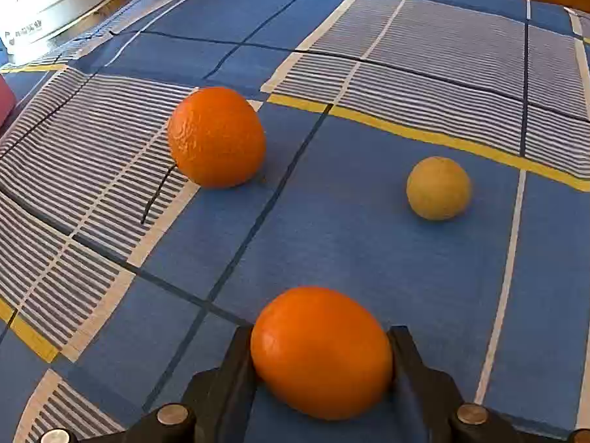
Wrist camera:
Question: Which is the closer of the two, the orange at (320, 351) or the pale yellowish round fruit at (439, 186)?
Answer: The orange is closer.

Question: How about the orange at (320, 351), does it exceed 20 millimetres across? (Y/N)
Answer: Y

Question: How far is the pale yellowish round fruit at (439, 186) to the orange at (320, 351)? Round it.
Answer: About 3 inches.

